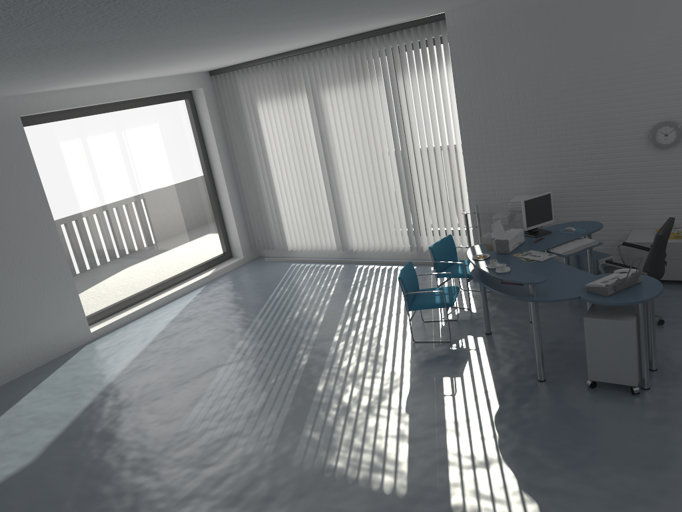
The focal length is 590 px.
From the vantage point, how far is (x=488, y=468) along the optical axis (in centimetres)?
397

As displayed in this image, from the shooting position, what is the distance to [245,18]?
432 centimetres

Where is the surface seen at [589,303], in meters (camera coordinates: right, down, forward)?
(2.01, 0.39, 4.78)

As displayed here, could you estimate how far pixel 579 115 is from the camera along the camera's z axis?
6.57 meters

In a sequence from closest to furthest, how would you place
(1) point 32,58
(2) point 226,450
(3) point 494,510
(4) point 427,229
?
1. (3) point 494,510
2. (1) point 32,58
3. (2) point 226,450
4. (4) point 427,229

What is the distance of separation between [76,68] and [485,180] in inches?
187

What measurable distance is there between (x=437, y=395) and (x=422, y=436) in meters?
0.59

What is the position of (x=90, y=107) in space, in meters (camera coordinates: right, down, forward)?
(-3.44, -2.04, 8.11)

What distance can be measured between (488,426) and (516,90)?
13.5 ft

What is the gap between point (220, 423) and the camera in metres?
5.20

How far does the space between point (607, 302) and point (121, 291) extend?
6.71 meters

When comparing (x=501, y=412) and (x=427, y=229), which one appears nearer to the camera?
(x=501, y=412)

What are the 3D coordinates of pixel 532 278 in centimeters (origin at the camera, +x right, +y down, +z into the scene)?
(151, 18, 465)

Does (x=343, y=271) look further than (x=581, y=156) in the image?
Yes

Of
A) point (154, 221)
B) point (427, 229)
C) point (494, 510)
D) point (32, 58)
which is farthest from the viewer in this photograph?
point (154, 221)

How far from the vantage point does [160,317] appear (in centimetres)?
829

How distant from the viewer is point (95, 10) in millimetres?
2996

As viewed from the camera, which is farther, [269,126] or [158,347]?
[269,126]

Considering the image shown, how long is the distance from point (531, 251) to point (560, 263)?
47 cm

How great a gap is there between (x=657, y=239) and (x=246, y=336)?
4428mm

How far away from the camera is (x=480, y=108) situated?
7159mm

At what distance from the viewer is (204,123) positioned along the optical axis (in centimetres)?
961

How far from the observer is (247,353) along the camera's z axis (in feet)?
21.5
